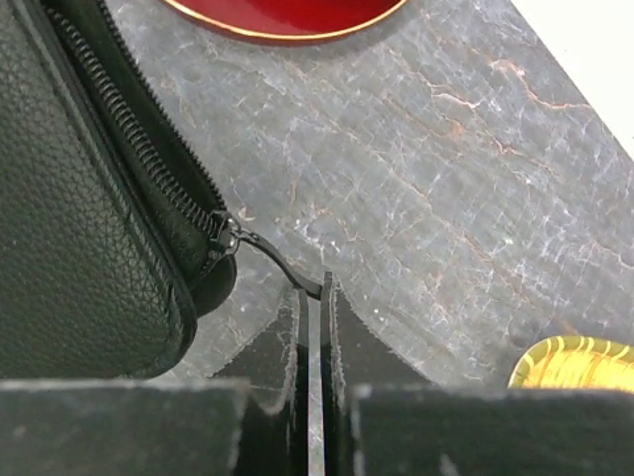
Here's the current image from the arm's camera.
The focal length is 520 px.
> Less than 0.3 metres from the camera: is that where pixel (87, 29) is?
yes
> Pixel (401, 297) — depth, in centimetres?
40.0 centimetres
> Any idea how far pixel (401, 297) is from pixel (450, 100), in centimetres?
17.9 centimetres
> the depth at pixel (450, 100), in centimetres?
44.4 centimetres
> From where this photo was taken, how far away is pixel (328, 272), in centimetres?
39.2 centimetres
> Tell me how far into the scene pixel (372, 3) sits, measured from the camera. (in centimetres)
42.3 centimetres
